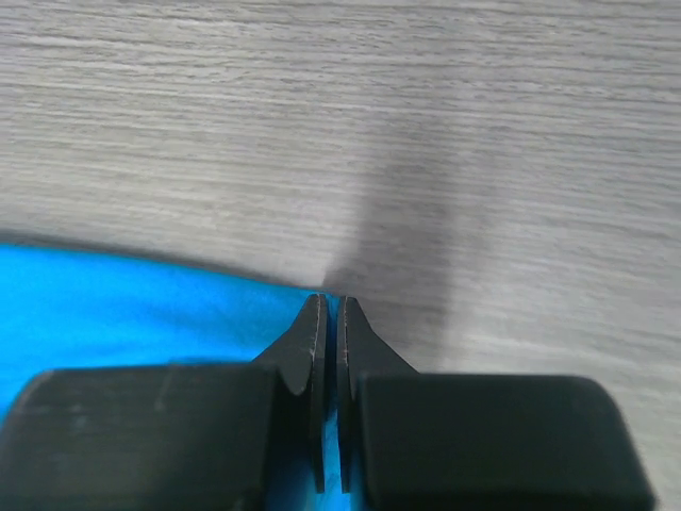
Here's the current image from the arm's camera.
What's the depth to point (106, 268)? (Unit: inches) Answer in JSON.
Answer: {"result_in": 6.7}
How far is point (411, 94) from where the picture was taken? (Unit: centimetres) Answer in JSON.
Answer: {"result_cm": 14.3}
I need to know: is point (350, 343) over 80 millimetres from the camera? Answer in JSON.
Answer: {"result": true}
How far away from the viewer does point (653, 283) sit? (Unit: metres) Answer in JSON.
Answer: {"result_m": 0.139}
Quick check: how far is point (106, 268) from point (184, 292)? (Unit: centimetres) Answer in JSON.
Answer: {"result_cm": 3.5}
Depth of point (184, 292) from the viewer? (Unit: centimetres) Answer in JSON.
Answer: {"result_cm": 16.6}
